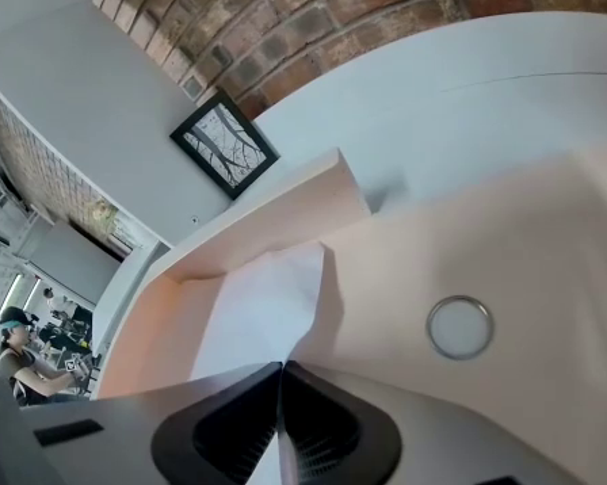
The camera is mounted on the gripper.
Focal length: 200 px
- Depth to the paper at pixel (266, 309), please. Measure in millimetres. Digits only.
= 133
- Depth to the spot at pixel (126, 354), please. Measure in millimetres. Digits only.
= 115
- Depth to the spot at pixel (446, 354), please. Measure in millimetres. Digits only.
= 68
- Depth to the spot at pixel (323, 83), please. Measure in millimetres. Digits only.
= 258
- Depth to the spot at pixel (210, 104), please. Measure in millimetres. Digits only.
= 278
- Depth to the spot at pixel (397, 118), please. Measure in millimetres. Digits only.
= 228
